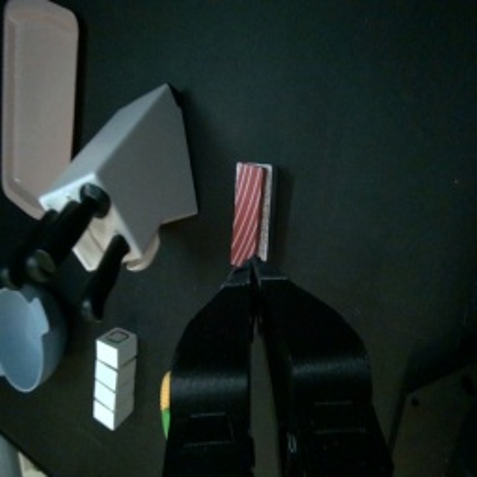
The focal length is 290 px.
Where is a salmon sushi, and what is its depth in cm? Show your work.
Position in the image: (252, 215)
Endpoints: (234, 214), (270, 216)
Span in the image = √((270 - 234)² + (216 - 214)²) = 36 px
Real span ≈ 3.4 cm
Depth = focal length × real span / span in the image = 290 × 3.4 / 36 = 27.4 cm
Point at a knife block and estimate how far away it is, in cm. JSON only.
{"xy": [135, 174], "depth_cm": 24.3}
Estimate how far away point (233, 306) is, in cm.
9.7
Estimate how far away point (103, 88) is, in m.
0.37
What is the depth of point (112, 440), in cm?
43.6
